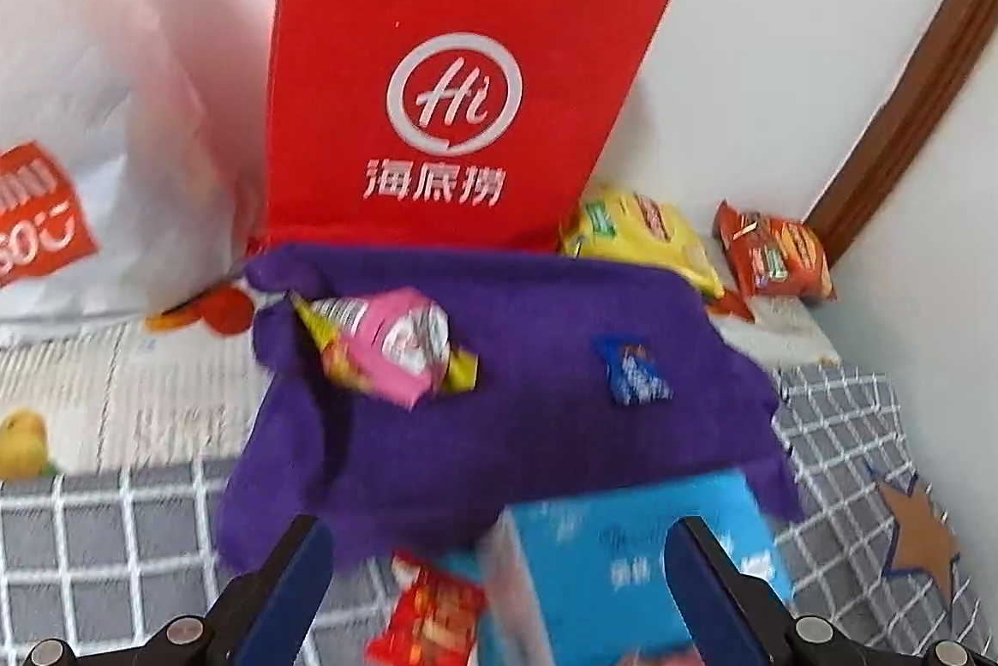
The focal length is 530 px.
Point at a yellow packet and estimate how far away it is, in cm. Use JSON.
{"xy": [644, 236], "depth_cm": 46.7}
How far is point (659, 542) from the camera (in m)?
0.241
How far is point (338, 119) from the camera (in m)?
0.279
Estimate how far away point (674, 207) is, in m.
0.530
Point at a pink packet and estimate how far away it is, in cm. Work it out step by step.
Pixel: (387, 342)
Endpoints: (351, 362), (434, 302)
Size in the image = √((434 − 351)² + (362 − 302)²) = 102 px
Physical size ≈ 5.5 cm
Distance from the camera = focal length × physical size / size in the image = 530 × 5.5 / 102 = 28.6 cm
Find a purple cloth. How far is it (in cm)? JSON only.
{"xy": [508, 389], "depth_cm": 35.2}
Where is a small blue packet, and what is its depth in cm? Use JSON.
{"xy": [633, 373], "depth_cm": 37.6}
